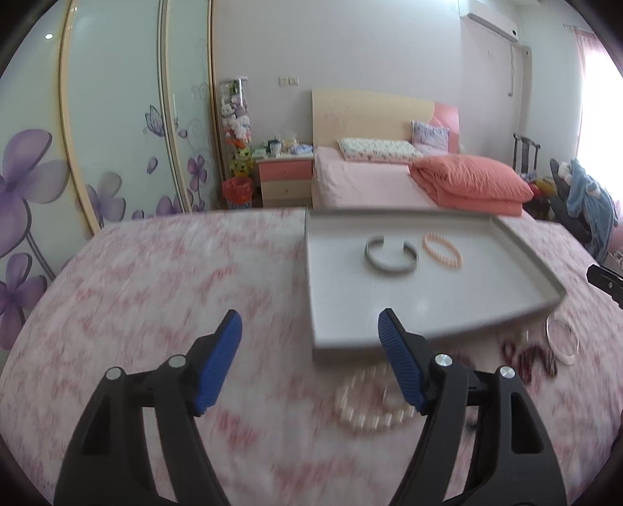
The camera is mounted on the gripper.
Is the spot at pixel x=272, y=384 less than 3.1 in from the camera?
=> No.
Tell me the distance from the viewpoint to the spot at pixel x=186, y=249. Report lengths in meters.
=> 0.302 m.
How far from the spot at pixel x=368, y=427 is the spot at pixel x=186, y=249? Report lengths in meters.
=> 0.302 m.
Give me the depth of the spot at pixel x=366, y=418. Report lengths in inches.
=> 5.3 in.
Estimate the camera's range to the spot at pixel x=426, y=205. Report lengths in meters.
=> 1.116 m.
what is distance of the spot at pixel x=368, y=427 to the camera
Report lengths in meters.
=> 0.129 m.
